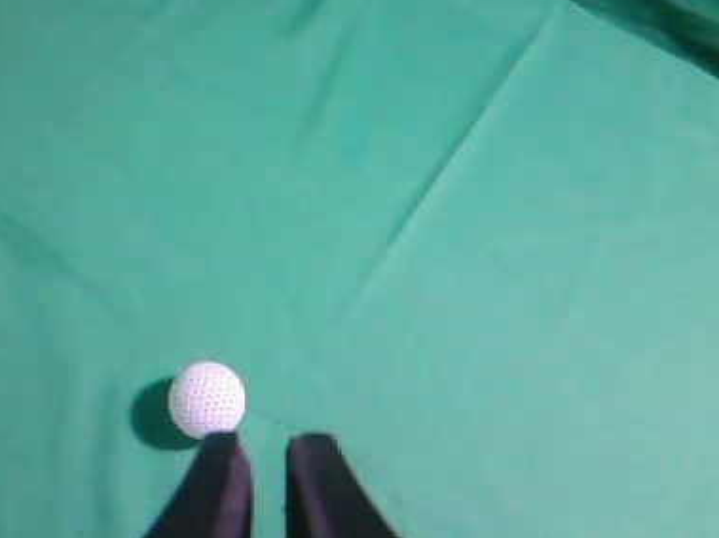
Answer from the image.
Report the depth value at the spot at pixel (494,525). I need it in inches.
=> I'd say 20 in.
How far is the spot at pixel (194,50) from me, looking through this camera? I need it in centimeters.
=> Approximately 61 cm.
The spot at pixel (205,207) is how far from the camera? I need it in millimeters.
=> 565 mm or so.
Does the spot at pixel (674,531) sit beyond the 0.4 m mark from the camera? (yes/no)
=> Yes
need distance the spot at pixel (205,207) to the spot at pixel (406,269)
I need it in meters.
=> About 0.13 m, straight-line.
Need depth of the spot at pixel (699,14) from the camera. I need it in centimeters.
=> It's 66 cm away.
